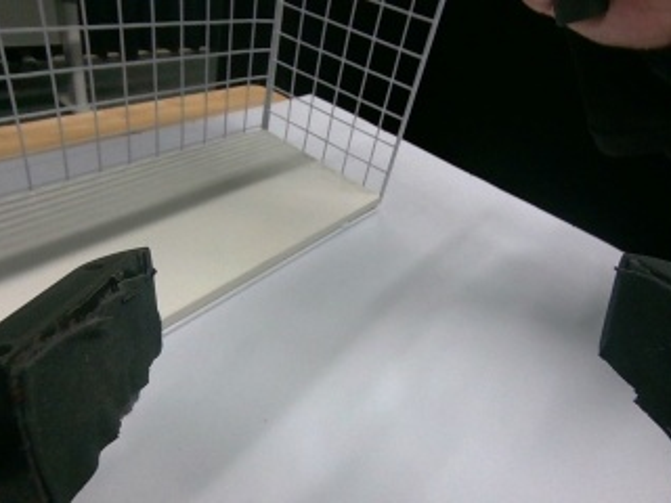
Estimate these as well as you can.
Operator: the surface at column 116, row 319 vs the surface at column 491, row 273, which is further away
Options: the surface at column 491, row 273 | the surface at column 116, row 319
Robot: the surface at column 491, row 273
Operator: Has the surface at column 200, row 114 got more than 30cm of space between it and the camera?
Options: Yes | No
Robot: Yes
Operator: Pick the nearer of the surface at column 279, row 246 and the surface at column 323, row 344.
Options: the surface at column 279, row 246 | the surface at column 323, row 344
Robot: the surface at column 323, row 344
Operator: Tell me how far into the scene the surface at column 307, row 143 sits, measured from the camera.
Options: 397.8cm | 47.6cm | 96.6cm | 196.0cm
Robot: 47.6cm
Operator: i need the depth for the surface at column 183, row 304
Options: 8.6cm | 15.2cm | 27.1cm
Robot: 27.1cm
